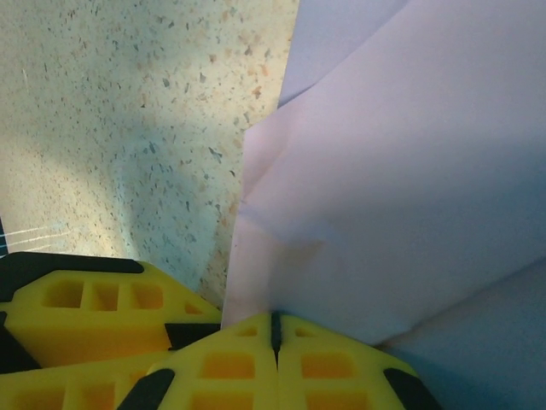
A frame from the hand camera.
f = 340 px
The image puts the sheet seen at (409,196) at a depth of 6.1 centimetres.
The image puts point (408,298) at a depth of 6.5 centimetres.
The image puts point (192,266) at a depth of 12.4 centimetres.
